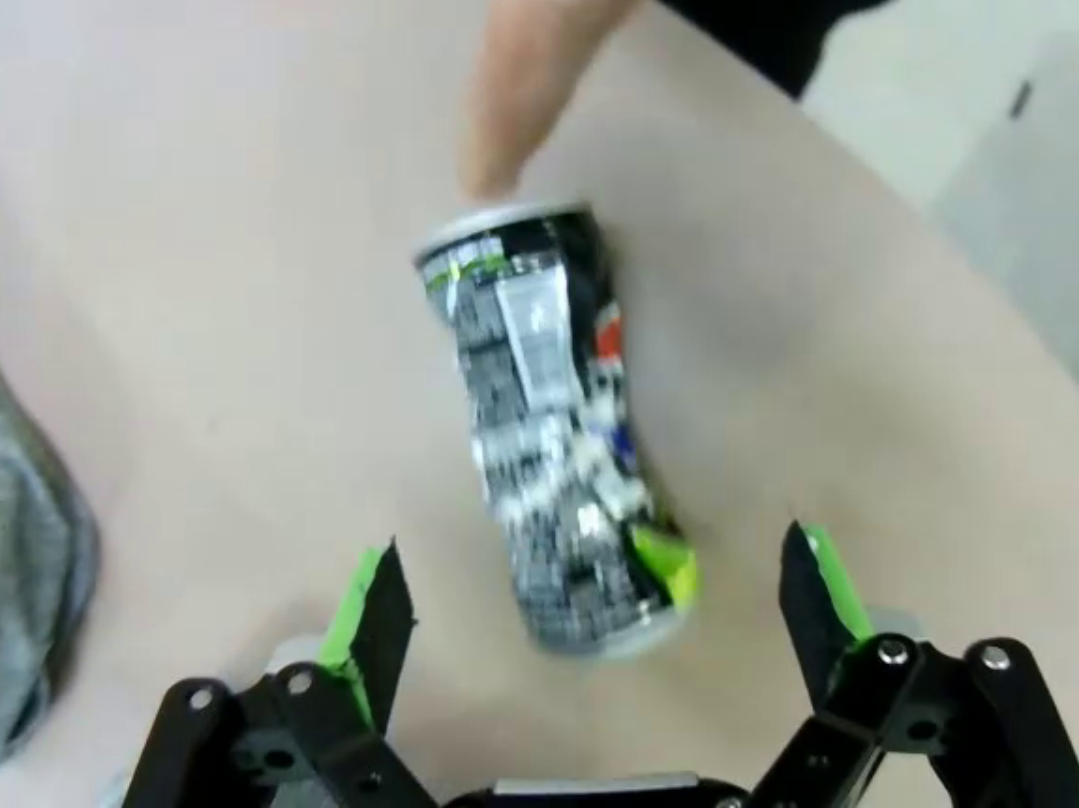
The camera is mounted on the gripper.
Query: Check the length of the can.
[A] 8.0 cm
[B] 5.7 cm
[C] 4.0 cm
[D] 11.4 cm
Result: [D] 11.4 cm
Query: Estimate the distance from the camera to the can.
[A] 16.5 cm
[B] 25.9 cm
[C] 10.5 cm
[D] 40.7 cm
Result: [A] 16.5 cm
